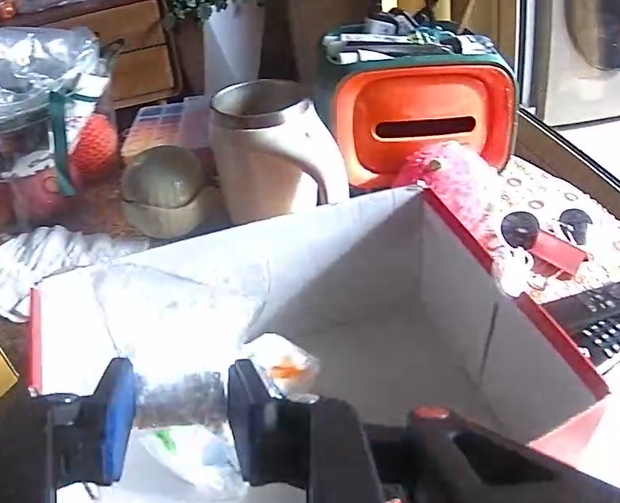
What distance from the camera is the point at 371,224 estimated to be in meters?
0.412

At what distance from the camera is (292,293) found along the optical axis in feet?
1.382

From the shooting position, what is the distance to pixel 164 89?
5.626 feet

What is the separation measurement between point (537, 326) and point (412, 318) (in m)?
0.151

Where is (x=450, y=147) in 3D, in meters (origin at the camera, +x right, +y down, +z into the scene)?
(0.127, -0.090, 0.516)

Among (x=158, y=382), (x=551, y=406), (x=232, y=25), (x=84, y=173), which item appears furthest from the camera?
(x=232, y=25)

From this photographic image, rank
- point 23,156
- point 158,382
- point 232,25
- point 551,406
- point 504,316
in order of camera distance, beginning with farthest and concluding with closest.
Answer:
point 232,25, point 23,156, point 504,316, point 551,406, point 158,382

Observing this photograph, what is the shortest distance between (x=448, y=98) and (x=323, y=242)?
0.220 metres

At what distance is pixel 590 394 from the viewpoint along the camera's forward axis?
0.893 feet

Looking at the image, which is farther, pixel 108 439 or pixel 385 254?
pixel 385 254

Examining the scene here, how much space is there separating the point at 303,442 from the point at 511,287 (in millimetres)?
266

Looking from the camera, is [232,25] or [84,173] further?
[232,25]

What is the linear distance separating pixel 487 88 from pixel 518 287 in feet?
0.860

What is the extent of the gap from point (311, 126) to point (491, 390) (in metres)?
0.251

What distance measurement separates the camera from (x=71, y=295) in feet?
1.176

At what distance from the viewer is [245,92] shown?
1.715 ft

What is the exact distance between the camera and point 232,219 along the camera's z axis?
549mm

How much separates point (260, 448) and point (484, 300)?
28.7 cm

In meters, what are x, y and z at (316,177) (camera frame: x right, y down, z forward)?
(0.006, -0.059, 0.477)

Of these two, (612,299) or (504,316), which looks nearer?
(504,316)

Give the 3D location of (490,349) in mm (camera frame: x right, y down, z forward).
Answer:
(117, 62, 367)

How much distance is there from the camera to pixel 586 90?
5.709 feet

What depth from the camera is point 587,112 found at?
1.784 metres
